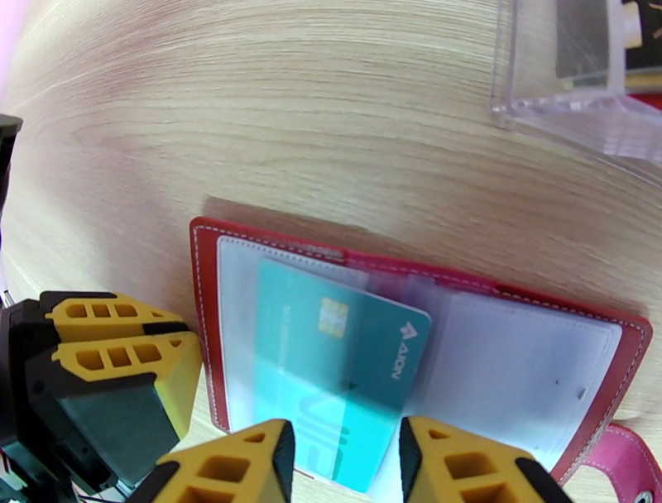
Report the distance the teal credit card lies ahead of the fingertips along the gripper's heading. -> 2.1 centimeters
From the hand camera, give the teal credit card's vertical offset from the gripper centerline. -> Up 1.4 centimeters
